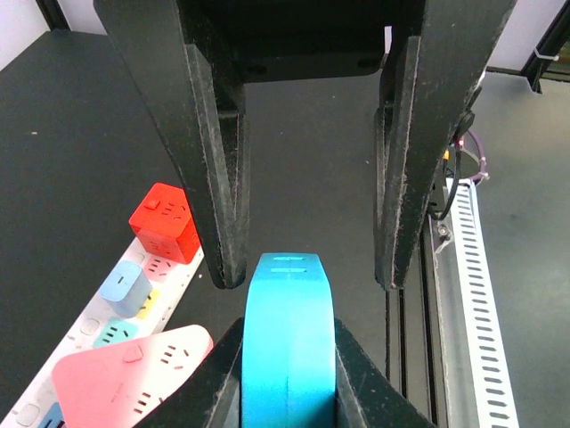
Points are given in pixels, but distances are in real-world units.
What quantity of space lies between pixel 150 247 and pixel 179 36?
0.348m

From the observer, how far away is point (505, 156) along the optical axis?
0.568 meters

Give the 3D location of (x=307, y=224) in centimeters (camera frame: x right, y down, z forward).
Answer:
(2.9, 1.0, 47.3)

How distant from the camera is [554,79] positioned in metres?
0.704

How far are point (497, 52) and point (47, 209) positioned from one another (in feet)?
2.777

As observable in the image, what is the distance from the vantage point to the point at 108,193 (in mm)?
488

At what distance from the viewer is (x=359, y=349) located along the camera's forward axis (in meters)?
0.078

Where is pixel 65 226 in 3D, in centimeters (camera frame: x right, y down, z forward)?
(-28.7, 1.3, 45.2)

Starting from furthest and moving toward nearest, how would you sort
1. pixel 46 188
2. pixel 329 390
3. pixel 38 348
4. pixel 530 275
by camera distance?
pixel 46 188, pixel 530 275, pixel 38 348, pixel 329 390

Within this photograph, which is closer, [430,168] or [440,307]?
[430,168]

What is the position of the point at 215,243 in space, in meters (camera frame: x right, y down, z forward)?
(-0.019, 0.007, 0.092)

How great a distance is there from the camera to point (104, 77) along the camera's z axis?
0.652m

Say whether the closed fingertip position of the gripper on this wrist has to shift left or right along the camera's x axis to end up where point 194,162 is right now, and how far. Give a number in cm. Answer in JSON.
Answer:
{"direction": "left", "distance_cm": 2.2}

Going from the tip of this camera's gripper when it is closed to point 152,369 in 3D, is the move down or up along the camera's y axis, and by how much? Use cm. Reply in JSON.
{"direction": "down", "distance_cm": 10.0}

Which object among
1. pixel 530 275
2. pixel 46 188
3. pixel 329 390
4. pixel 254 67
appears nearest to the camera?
pixel 329 390

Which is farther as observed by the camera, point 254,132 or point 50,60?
point 50,60

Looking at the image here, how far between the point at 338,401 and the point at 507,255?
48.0 centimetres

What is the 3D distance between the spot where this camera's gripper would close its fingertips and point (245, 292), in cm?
32.5

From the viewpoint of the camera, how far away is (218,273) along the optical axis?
0.095 metres

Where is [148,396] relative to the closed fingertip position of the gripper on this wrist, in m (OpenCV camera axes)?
(-0.116, 0.118, 0.196)

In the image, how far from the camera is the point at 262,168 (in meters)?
0.528

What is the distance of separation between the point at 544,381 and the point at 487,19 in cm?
44.0

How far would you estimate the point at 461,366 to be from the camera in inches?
14.75

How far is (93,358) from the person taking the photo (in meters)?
0.307

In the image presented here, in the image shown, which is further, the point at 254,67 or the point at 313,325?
the point at 254,67

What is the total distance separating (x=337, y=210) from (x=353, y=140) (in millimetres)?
150

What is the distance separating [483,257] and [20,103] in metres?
0.769
